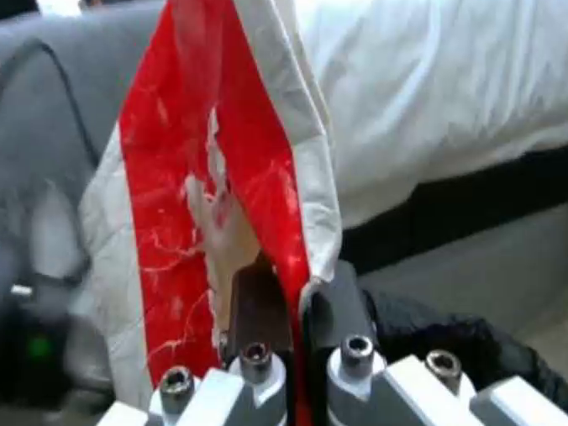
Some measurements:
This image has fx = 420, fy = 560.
Between the surface at (421, 221) and the surface at (170, 313), which is further from where the shot was taken?
the surface at (421, 221)
Distance of the surface at (34, 103) from the lens? Report lengths in inches.
17 inches
The surface at (64, 201) — depth? Report lengths in inches.
18 inches
What's the length of the vector from the surface at (401, 22) to the surface at (421, 221)? Report lengths in inches.
10 inches
quick q: the surface at (348, 0) farther from cam than the surface at (31, 169)?
yes
What's the camera depth reading for the surface at (401, 22)? Report lengths in inches.
24 inches
